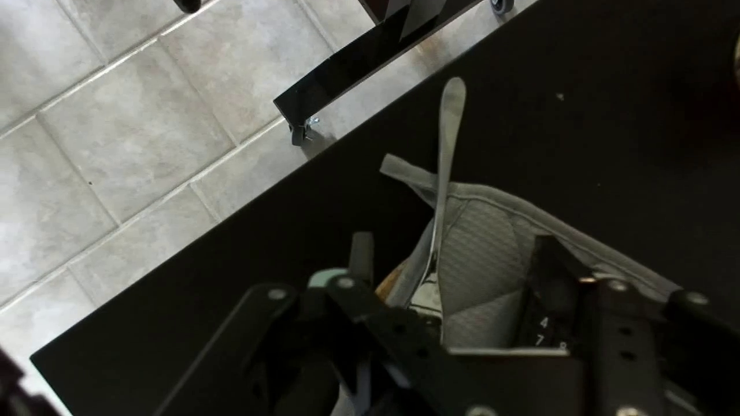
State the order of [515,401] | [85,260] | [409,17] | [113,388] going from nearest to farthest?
[515,401] < [113,388] < [409,17] < [85,260]

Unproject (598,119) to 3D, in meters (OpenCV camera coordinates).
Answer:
(0.131, -0.052, 0.247)

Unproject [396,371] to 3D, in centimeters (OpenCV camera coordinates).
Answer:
(0.5, 3.1, 8.2)

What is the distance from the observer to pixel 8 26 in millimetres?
905

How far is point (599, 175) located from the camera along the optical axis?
24.6 centimetres

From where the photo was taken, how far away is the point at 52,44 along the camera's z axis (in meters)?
0.912

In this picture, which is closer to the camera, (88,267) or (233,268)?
(233,268)

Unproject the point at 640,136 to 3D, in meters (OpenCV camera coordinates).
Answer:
(0.157, -0.043, 0.248)

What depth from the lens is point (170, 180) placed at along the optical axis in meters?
0.932

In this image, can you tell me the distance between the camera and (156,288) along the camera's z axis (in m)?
0.221

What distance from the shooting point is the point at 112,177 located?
0.922 meters

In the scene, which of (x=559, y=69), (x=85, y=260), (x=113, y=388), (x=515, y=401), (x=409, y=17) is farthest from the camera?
(x=85, y=260)

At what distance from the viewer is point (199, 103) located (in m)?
0.938

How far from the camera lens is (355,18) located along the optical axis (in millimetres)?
970

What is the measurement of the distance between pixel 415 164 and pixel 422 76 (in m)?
0.810

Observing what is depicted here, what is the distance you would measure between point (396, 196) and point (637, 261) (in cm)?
14.6

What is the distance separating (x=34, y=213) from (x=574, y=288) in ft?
3.618

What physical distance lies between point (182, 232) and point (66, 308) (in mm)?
289

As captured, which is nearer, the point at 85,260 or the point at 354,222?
the point at 354,222

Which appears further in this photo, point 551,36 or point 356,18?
point 356,18

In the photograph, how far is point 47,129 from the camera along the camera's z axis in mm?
911

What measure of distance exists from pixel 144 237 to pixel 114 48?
417 millimetres

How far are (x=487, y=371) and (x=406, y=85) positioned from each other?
95.2cm
